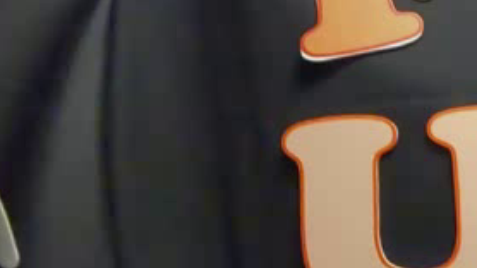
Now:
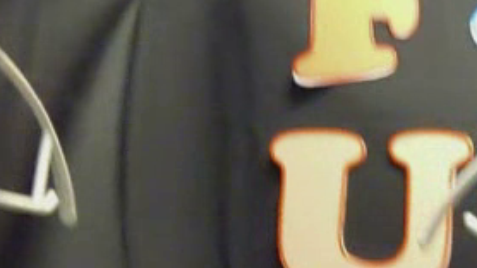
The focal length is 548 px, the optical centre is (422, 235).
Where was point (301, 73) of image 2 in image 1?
[310, 49]
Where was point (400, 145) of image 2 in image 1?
[440, 124]
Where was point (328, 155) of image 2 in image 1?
[353, 143]
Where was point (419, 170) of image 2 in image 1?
[466, 152]
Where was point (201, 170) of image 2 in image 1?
[203, 173]
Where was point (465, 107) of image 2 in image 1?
out of view
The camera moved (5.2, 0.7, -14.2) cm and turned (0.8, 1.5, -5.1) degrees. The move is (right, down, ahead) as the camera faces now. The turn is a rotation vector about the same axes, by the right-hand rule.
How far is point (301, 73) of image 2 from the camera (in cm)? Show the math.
Match in image 1: (310, 49)
Lens distortion: too large to triangulate
Depth by eye ~ 84.2 cm
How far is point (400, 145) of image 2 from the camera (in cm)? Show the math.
Match in image 1: (440, 124)
Lens distortion: too large to triangulate
Depth by eye ~ 80.1 cm
